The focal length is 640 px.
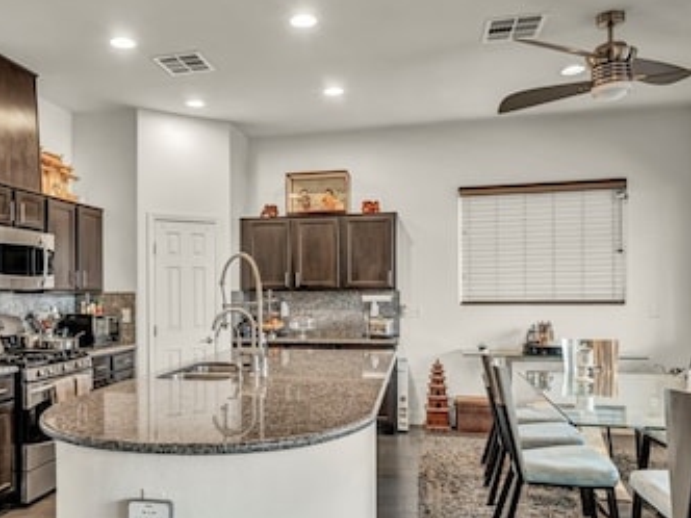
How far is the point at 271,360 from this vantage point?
3995mm

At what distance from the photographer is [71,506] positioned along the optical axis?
198cm

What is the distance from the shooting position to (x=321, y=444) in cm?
206

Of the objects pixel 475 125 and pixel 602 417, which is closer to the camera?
pixel 602 417

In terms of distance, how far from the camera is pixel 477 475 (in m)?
4.70

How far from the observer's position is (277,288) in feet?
21.0

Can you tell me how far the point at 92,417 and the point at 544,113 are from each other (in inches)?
208

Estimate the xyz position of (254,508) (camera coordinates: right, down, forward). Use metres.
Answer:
(-0.28, 0.76, 1.90)

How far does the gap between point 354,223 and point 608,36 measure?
9.22 ft

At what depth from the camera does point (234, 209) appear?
6.47 m

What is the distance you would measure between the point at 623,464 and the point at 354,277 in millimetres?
2746

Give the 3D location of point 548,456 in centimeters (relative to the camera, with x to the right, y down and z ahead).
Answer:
(108, 107, 354)

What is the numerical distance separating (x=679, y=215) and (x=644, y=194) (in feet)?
1.17

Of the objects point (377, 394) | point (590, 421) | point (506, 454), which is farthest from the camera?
point (506, 454)

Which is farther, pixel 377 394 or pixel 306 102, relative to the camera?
pixel 306 102

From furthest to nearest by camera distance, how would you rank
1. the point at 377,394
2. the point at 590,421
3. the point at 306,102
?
the point at 306,102 > the point at 590,421 > the point at 377,394

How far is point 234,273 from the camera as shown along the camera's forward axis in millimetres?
6413

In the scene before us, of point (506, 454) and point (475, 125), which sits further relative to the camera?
point (475, 125)

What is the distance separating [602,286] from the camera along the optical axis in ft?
20.7

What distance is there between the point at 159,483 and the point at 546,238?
17.1 ft

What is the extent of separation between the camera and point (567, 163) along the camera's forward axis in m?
6.37

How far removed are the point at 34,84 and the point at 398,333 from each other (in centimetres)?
396

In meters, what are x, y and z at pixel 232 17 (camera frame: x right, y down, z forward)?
(-0.69, -1.44, 3.89)
